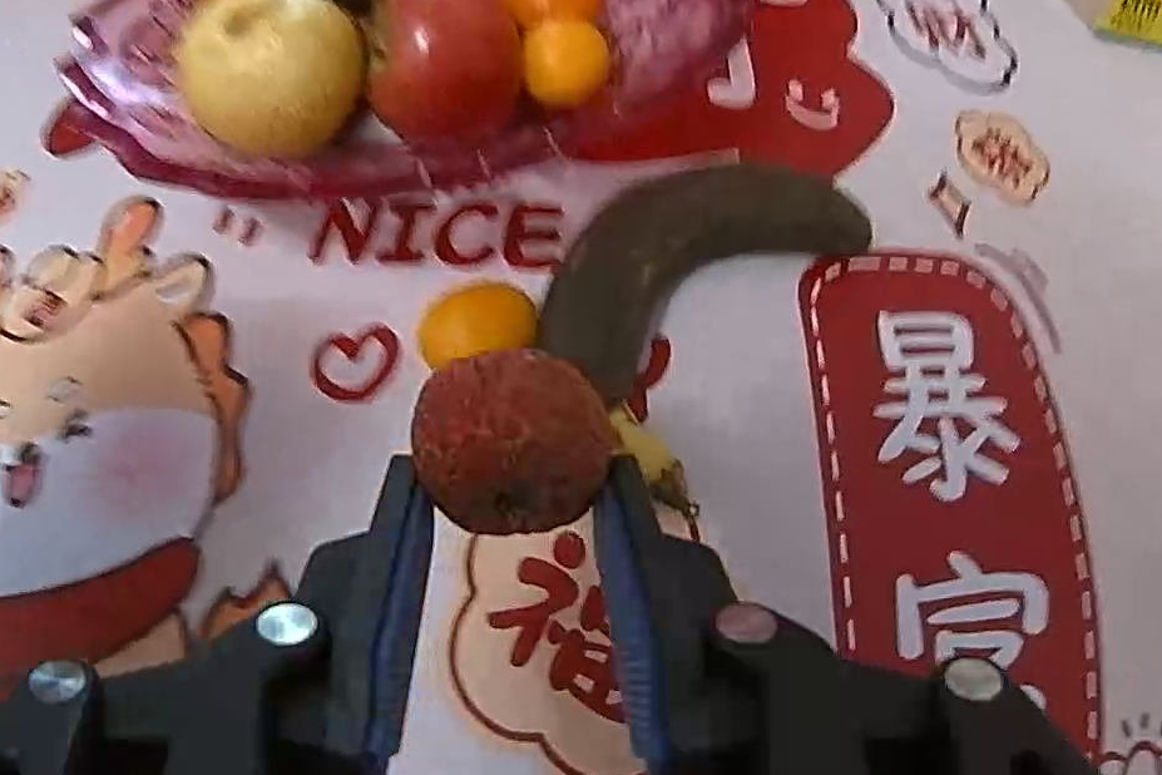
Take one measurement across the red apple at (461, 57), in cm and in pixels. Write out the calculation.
Physical size ≈ 5.3 cm
Edge pixels: (372, 56), (521, 59)
Size in the image = √((521 - 372)² + (59 - 56)²) = 149 px
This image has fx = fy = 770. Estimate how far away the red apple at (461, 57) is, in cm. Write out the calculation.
Depth = focal length × physical size / size in the image = 770 × 5.3 / 149 = 27.4 cm
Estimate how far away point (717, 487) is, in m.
0.214
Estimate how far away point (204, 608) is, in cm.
19.7
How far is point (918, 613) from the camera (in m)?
0.183
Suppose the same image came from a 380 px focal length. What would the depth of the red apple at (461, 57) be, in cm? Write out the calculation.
Depth = focal length × physical size / size in the image = 380 × 5.3 / 149 = 13.5 cm
